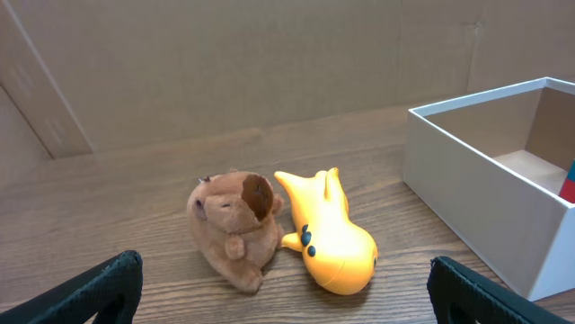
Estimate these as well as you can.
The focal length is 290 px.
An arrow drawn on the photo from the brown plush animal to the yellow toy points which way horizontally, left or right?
right
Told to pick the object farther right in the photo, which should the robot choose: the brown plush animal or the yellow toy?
the yellow toy
